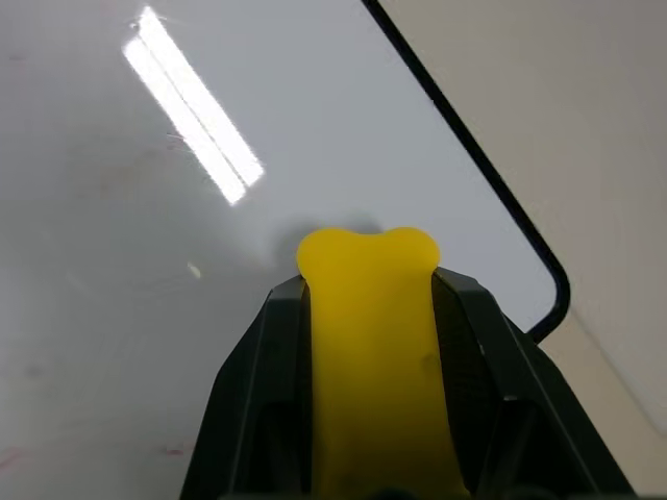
Operator: From the camera's point of view, is point (x=441, y=291) more than 40 millimetres away? Yes or no?
Robot: yes
Operator: Give me the direct distance from point (x=403, y=277) to point (x=367, y=16). A rough figure will do. Spell it out.
Robot: eighty-three millimetres
Operator: Does the camera see point (x=448, y=155) from a shorter distance than point (x=393, y=358)? Yes or no?
Robot: no
Operator: Point (x=447, y=123) further away than point (x=419, y=484)? Yes or no?
Robot: yes
Operator: So how far away from us is point (x=367, y=16) in this picture? A rough figure will do. Spell it out.
Robot: one hundred twenty-three millimetres
